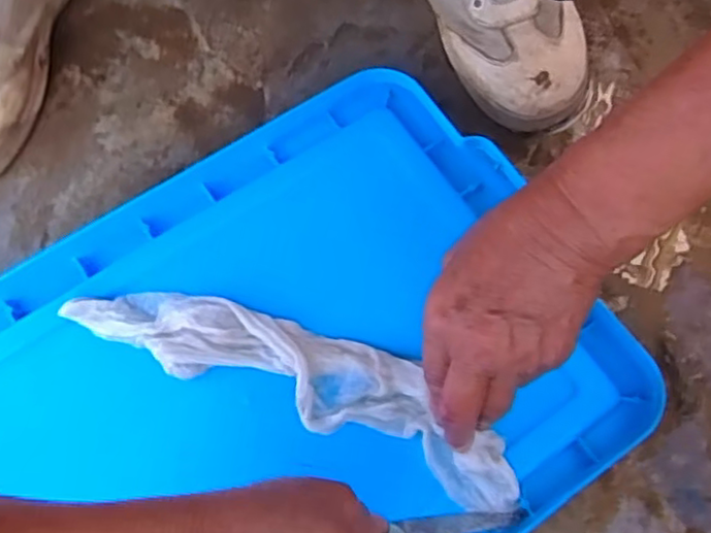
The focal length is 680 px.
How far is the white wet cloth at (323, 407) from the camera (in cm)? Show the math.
Edge pixels: (67, 301), (518, 505)
True size ≈ 28.9 cm
Size in pixels = √((518 − 67)² + (505 − 301)²) = 495 px
Depth = focal length × true size / size in pixels = 680 × 28.9 / 495 = 39.7 cm
